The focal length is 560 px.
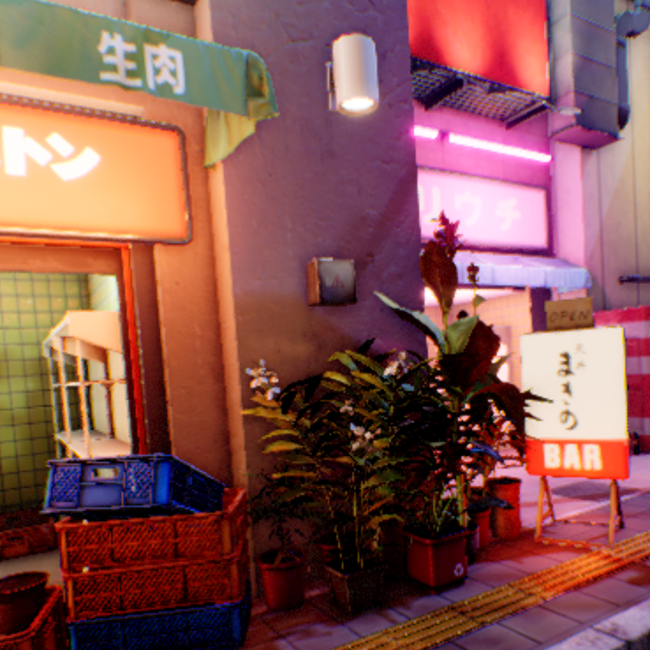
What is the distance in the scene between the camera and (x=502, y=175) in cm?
852

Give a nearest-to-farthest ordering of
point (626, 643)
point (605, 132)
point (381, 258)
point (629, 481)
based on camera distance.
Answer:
point (626, 643) → point (381, 258) → point (629, 481) → point (605, 132)

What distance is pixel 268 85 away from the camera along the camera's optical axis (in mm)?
3226

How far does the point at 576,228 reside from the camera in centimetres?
857

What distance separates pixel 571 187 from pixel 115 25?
24.6 feet

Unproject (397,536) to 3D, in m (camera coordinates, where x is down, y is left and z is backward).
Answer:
(1.46, -0.50, -3.70)

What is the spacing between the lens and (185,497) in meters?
2.95

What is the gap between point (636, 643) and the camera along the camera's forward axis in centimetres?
265

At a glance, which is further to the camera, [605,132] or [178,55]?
[605,132]

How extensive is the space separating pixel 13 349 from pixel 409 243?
14.2 feet

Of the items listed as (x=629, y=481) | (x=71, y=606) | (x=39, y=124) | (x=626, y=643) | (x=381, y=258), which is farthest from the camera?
(x=629, y=481)

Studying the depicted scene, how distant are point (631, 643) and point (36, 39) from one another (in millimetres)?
4035

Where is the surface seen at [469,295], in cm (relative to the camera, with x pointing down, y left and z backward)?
(-43, -229, -881)

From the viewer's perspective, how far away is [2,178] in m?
3.50

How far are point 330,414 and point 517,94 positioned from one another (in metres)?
5.99

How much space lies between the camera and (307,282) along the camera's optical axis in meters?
4.09

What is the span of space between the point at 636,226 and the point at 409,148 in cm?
636

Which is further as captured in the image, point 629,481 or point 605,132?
point 605,132

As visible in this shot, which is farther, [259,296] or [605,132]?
[605,132]

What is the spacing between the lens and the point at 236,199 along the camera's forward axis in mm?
3912

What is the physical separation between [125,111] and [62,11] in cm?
120

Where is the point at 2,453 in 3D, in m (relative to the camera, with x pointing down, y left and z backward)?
(1.37, 3.32, -6.00)

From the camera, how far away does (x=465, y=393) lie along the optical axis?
3954 millimetres
